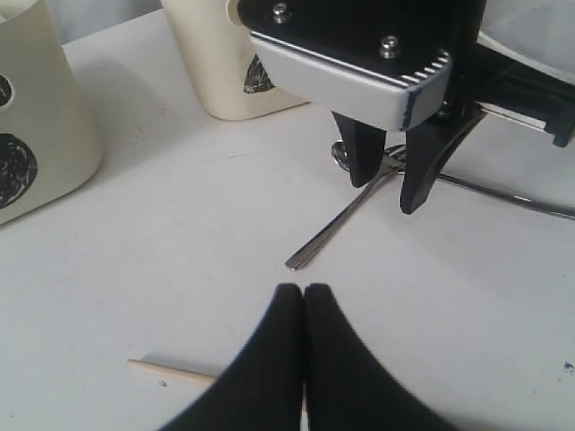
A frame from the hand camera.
Prompt: Tell me the distance between the camera and the point at (378,321).
Response: approximately 0.279 metres

Prompt: what is distance between the point at (378,321) and the point at (230,282)
Response: approximately 0.097 metres

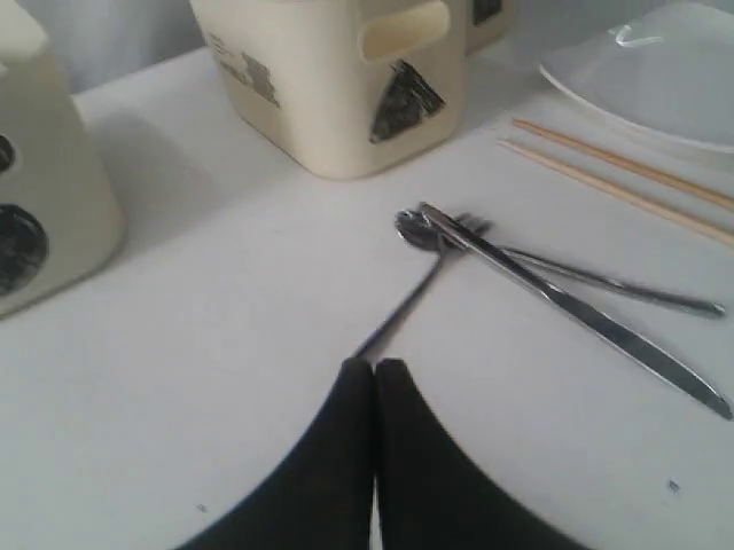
Prompt: Tell me the distance between the camera and the point at (79,473).
Response: approximately 0.283 metres

Prompt: what is distance between the point at (100,454) and the point at (726,403)
Response: approximately 0.310 metres

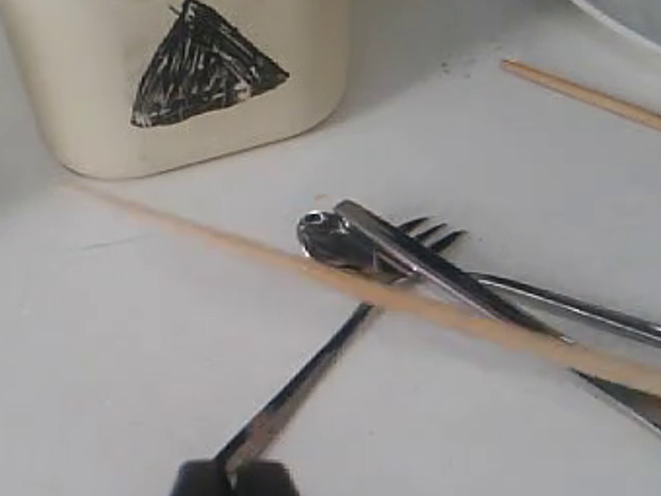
Prompt: Tell me the distance between the camera and the point at (113,18).
Response: approximately 0.393 metres

Prompt: what is distance between the point at (67,166) and the point at (253,271)
Response: approximately 0.129 metres

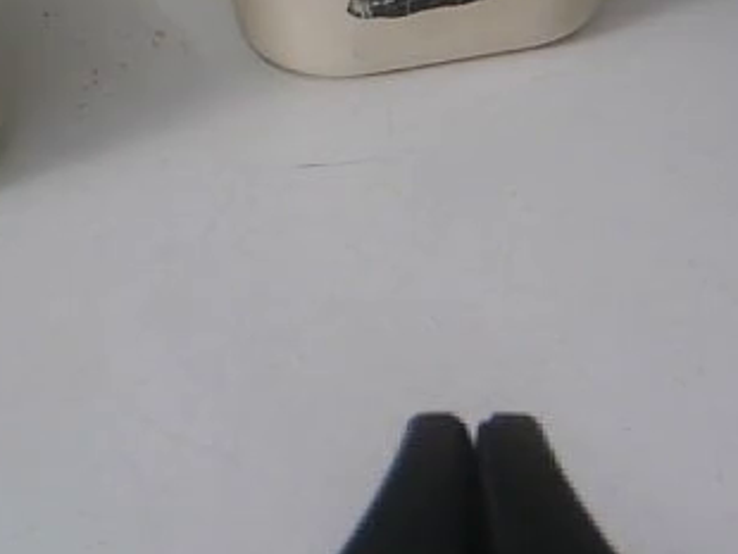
Prompt: Tell me the distance between the camera and the point at (622,300).
Response: approximately 0.356 metres

Prompt: what is distance between the point at (182,540) and the point at (272,55)
Response: approximately 0.228 metres

